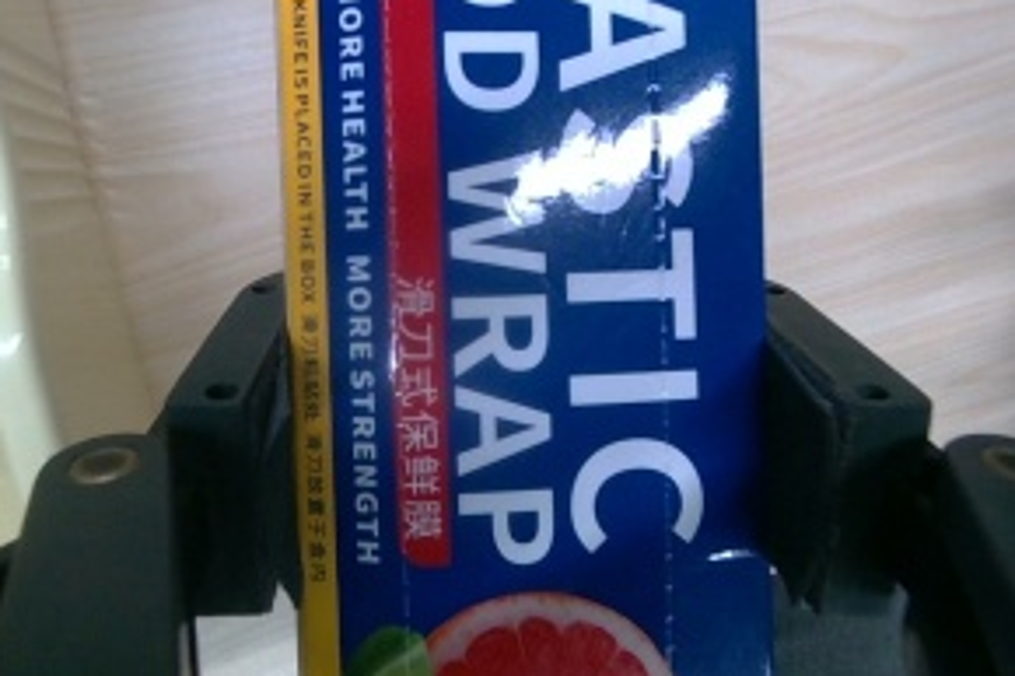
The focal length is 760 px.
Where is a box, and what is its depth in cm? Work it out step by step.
Position in the image: (523, 211)
Edge pixels: (290, 280), (762, 271)
Size in the image = sqrt((762 - 290)^2 + (280 - 271)^2) = 472 px
Actual size ≈ 5.3 cm
Depth = focal length * actual size / size in the image = 760 * 5.3 / 472 = 8.5 cm
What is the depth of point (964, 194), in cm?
37.7
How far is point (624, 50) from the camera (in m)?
0.085
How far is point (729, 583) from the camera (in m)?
0.084
